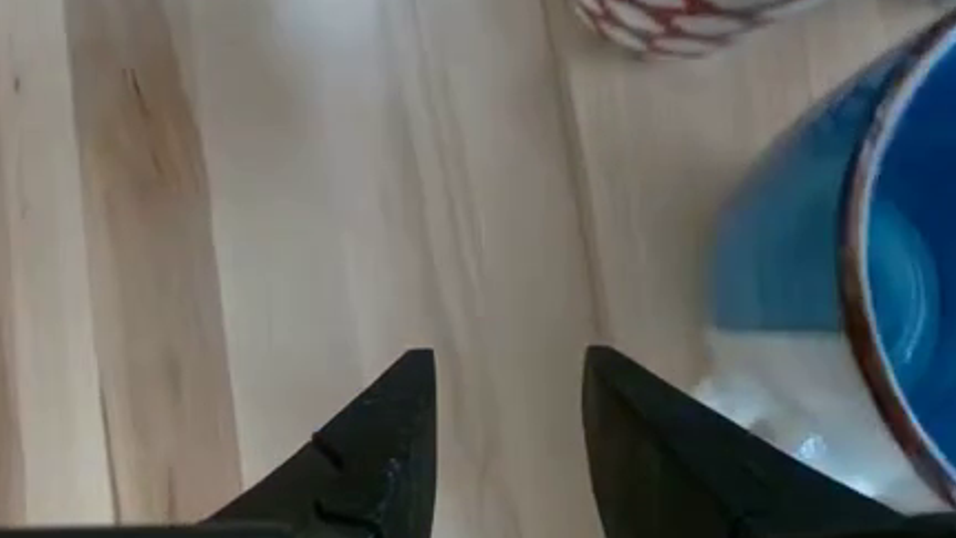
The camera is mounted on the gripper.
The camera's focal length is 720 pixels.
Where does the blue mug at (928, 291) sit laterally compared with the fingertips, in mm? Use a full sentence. The left-right offset of the blue mug at (928, 291) with respect to the end effector is 115 millimeters right.
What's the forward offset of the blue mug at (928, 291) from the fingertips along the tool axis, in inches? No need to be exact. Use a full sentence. The approach depth from the fingertips to the blue mug at (928, 291) is about 3 inches.
